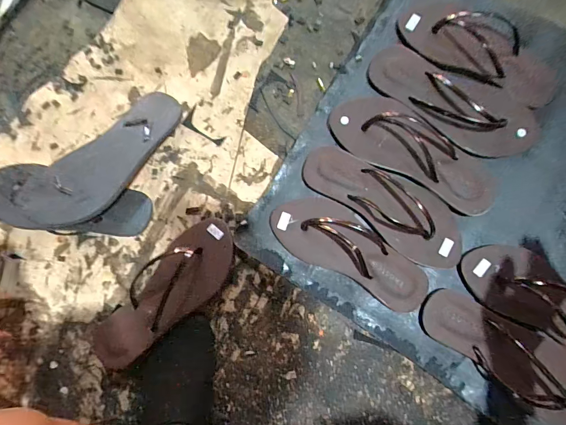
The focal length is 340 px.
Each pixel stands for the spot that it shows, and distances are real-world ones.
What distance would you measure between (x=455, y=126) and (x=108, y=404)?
0.656 meters

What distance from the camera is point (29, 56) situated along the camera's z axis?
1.852 ft

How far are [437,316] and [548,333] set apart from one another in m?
0.148

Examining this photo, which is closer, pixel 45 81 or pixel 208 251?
pixel 208 251

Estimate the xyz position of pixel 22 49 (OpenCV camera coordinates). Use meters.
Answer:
(-0.437, -0.273, 0.566)

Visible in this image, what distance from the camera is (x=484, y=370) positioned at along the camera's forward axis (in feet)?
1.481

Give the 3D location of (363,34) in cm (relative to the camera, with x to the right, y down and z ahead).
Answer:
(12.6, -27.9, 52.9)

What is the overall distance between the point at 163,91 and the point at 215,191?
0.188 metres

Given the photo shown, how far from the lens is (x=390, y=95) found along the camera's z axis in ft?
1.647

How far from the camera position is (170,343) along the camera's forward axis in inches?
19.06

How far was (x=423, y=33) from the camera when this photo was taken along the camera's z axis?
51.2cm

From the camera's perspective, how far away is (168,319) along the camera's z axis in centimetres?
48.1

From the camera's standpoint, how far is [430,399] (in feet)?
1.544

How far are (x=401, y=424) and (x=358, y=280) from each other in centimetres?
20.8

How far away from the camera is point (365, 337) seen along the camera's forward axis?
48.4 cm

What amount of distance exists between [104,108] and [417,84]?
0.492 meters

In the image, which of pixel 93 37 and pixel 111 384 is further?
pixel 93 37

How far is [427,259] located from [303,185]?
20.8cm

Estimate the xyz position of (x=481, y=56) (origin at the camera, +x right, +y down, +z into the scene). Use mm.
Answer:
(291, -228, 494)

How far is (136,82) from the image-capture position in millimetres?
549

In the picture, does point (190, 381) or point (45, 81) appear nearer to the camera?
point (190, 381)
